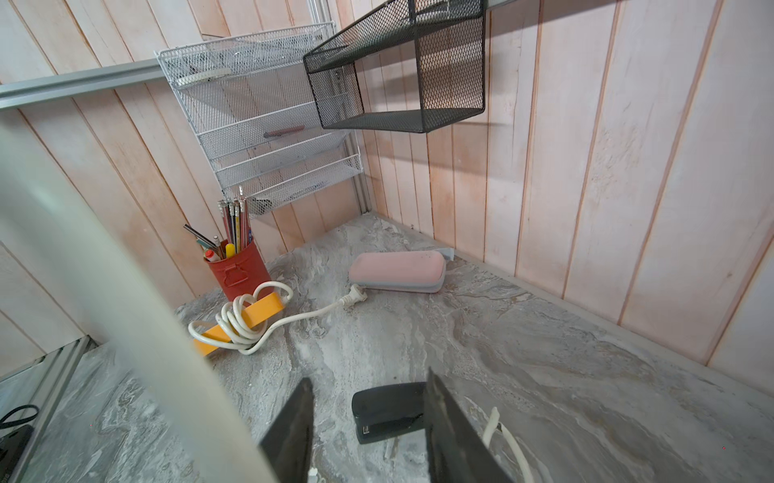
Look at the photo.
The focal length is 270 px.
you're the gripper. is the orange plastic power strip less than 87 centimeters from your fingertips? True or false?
True
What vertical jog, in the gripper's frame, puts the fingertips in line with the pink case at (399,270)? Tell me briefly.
It's 17.1 centimeters down in the gripper's frame.
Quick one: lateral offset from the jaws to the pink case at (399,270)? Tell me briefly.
4.5 centimeters right, more or less.
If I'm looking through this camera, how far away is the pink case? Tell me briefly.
Looks like 47.4 centimeters.
